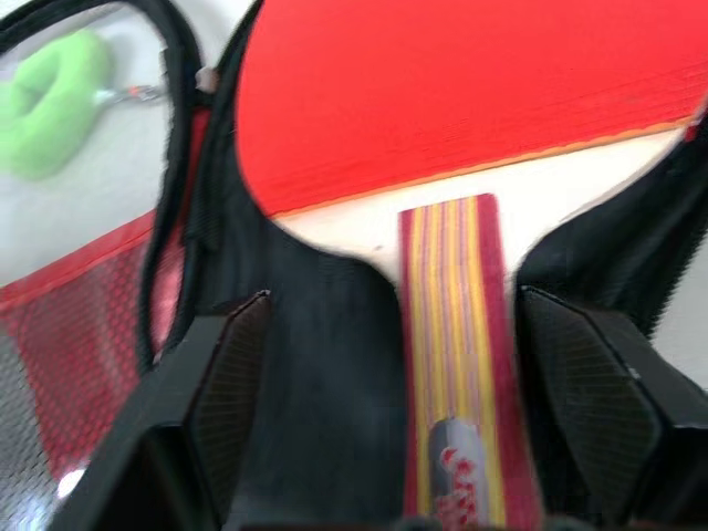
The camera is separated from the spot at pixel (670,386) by 6.3 centimetres.
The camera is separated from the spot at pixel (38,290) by 17.5 centimetres.
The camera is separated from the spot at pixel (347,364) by 10.9 centimetres.
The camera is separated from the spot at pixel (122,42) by 20.8 centimetres.
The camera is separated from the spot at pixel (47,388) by 15.9 centimetres.
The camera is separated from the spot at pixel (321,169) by 12.8 centimetres.
